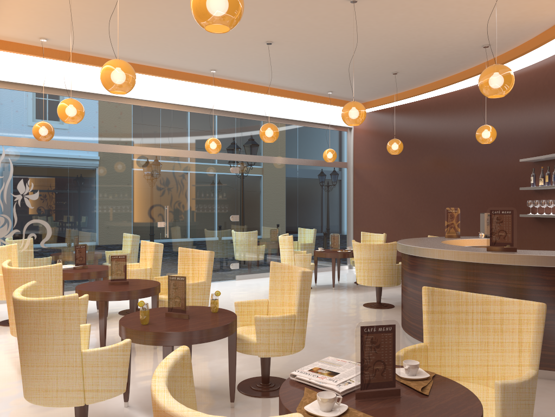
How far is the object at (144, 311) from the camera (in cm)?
343.1
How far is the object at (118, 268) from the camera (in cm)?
521.3
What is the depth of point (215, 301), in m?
3.793
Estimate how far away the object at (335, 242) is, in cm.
935.5
